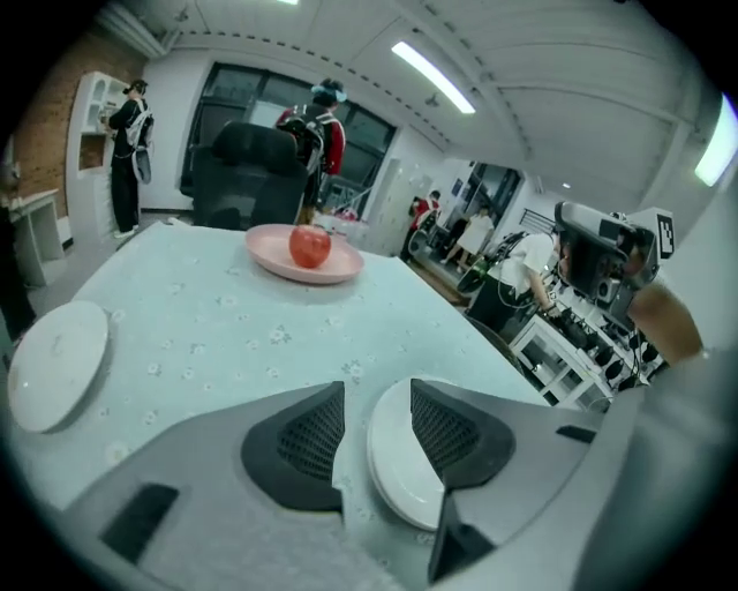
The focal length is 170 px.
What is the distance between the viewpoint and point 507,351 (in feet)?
1.673

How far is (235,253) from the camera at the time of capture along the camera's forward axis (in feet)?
0.893

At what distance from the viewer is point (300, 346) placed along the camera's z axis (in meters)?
0.182

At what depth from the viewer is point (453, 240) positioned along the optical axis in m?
4.636

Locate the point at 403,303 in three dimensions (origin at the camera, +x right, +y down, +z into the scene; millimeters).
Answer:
(58, 16, 361)

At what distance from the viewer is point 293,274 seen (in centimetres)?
25.6

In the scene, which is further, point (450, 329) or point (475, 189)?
point (475, 189)

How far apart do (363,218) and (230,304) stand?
12.096ft

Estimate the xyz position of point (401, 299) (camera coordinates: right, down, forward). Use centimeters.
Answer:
(5.7, 0.9, 37.4)

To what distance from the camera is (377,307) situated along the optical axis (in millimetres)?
311

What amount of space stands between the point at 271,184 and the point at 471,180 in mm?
5579

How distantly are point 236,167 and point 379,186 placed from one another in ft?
10.248

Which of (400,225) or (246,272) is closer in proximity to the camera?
(246,272)

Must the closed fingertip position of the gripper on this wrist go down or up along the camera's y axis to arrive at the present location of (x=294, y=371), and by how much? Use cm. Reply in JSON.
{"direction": "down", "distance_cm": 2.1}

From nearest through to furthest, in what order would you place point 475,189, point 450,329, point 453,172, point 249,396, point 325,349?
point 249,396 → point 325,349 → point 450,329 → point 453,172 → point 475,189

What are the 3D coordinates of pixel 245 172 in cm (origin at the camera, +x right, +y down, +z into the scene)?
(-52.6, -49.6, 52.1)

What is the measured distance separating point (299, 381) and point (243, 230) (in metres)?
0.773

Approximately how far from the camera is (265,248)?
1.014ft

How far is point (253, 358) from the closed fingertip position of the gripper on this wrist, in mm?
133

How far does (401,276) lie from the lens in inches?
19.33

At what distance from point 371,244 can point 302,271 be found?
325.4cm

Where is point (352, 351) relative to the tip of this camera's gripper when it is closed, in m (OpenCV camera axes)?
(-0.036, 0.015, 0.096)

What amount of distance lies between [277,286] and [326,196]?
3.516 metres

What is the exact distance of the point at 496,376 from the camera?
0.260 m

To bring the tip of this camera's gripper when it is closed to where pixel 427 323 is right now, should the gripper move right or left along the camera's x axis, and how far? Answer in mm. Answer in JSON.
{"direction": "right", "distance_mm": 92}

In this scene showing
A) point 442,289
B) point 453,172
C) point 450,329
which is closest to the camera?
point 450,329

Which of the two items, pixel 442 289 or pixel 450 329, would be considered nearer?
pixel 450 329
